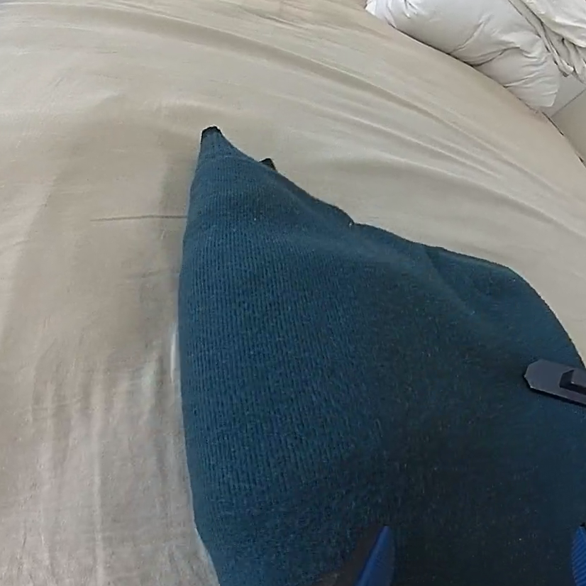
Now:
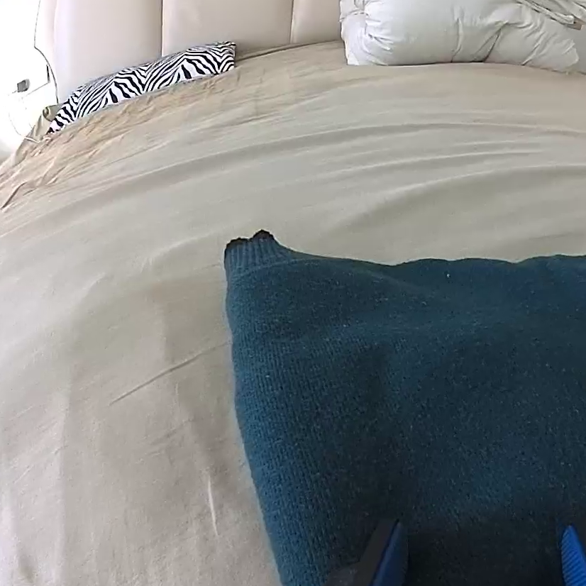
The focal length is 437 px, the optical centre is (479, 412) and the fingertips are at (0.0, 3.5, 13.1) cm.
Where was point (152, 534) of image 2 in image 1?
[107, 361]
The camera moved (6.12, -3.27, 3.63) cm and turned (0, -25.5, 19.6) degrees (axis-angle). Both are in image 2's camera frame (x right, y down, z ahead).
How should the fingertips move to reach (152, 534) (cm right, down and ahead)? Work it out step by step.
Match in image 1: (107, 361)
Lens distortion: large, but it has little effect on this depth
Without the rotation = (107, 361) rotated by (0, 25.5, -19.6) degrees = (363, 444)
Disparity in x = 363 - 152 = 211 px
Pixels from centre = 363 - 479 = -116 px
Depth = (focal length × move right - pixels from centre × move ahead) / disparity = (437 × 6.12 - (-116) × 3.63) / 211 = (2674.44 - (-421.08)) / 211 = 3095.52 / 211 = 14.7 cm
Right of the camera ≈ -14.5 cm
Down from the camera ≈ 5.4 cm
Offset = (right, down, depth) - fingertips = (-14.5, 5.4, 14.7) - (0.0, 3.5, 13.1) = (-14.5, 1.9, 1.6) cm
Between the fingers? no
